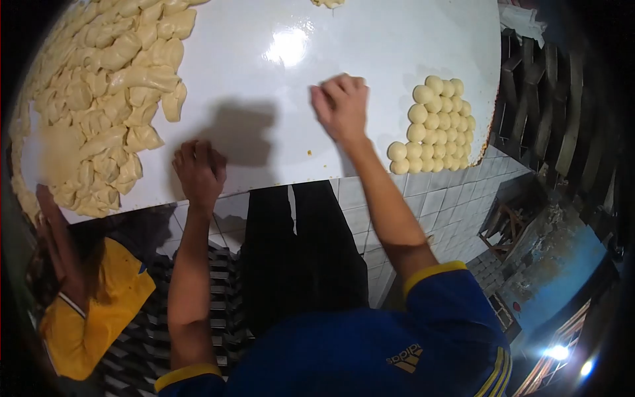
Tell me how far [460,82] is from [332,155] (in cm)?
40.7

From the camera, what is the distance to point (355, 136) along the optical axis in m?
0.353

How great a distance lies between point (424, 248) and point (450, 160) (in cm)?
34.3

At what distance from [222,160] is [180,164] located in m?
0.084

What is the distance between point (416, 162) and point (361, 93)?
9.67 inches

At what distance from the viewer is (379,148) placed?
0.459 metres

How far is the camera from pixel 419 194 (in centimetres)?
171.2

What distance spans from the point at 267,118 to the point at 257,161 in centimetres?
9.0

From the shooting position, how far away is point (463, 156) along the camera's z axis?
0.510 metres

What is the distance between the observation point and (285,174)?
43.6cm

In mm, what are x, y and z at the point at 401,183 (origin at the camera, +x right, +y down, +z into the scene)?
(709, -152, 1620)

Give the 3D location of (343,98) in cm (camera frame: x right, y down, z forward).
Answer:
(4.6, -17.8, 32.3)

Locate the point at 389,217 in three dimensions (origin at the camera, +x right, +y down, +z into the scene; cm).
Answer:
(13.2, 2.9, 35.7)

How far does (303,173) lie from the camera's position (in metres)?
0.447

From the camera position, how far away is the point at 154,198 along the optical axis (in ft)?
1.199

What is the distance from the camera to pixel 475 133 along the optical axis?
50.8 centimetres

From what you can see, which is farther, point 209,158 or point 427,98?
point 427,98

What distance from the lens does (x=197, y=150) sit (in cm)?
31.7

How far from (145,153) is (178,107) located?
146mm
